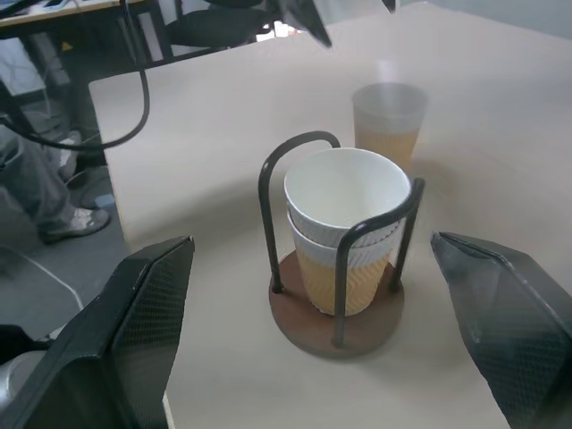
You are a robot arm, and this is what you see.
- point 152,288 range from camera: 7.2 centimeters
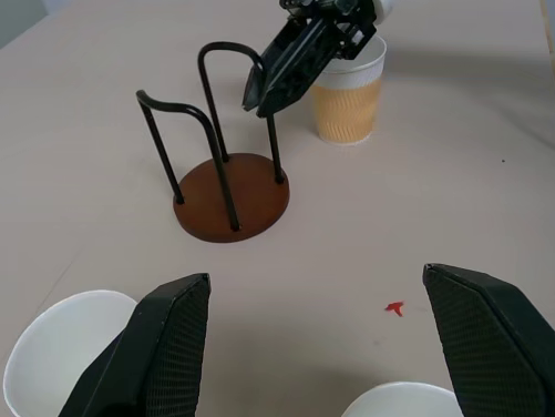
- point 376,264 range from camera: 30.1 centimeters
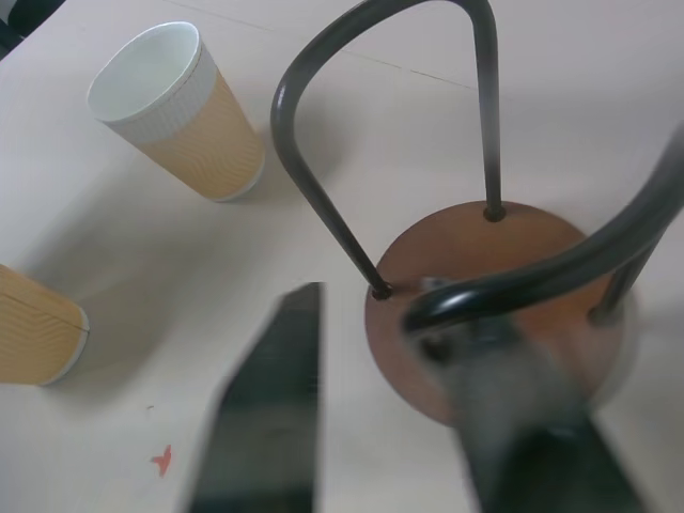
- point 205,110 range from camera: 23.1 centimeters
